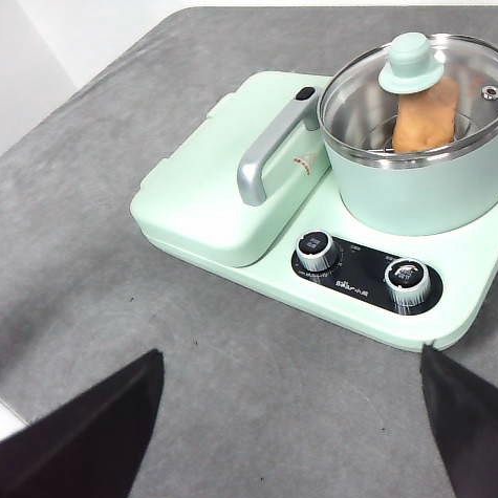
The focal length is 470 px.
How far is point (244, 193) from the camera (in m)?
0.431
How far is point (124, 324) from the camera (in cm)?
50.4
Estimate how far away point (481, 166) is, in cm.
35.4
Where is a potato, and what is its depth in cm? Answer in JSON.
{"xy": [425, 116], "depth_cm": 37.4}
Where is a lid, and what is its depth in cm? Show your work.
Position in the image: (421, 88)
Endpoints: (419, 34), (419, 166)
Size in pixels = 166 - 34 = 132 px
Real size ≈ 10.1 cm
Depth = focal length × real size / size in pixels = 470 × 10.1 / 132 = 36.0 cm
